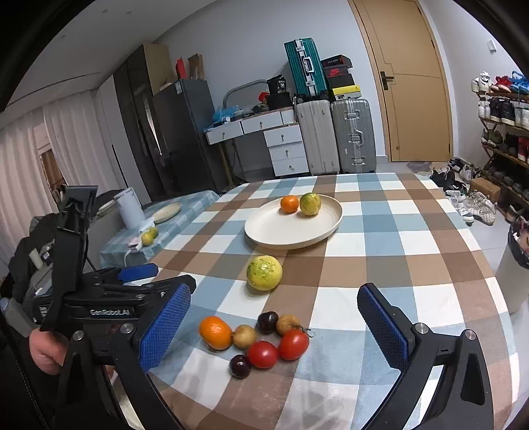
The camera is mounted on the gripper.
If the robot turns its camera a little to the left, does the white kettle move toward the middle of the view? Yes.
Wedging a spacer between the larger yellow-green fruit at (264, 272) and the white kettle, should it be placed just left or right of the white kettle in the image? Right.
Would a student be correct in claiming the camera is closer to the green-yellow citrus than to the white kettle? Yes.
